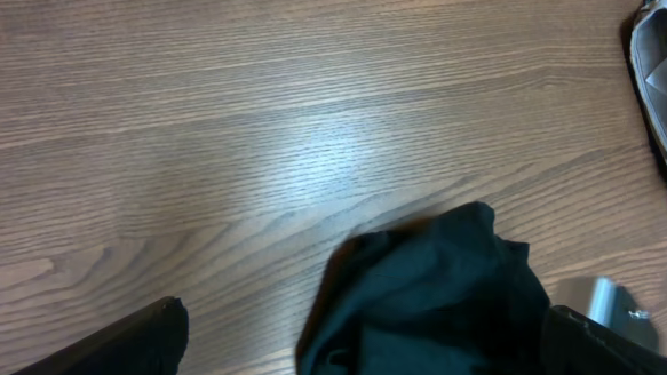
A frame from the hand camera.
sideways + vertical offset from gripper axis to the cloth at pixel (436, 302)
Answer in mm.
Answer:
right by 60 mm / down by 159 mm
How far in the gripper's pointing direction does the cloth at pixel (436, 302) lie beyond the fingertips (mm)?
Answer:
approx. 175 mm
